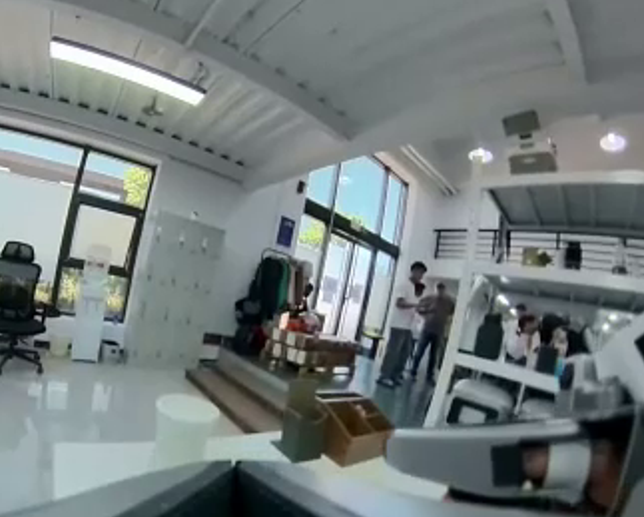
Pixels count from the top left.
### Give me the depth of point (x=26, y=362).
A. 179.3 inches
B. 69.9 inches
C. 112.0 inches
B.

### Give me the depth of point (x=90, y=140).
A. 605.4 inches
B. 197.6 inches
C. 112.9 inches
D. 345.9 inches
C.

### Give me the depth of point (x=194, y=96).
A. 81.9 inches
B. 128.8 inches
A.

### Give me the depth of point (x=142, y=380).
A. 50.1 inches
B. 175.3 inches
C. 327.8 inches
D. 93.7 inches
D.

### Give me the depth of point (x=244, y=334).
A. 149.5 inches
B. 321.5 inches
A.

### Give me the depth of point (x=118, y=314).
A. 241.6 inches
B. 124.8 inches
B.

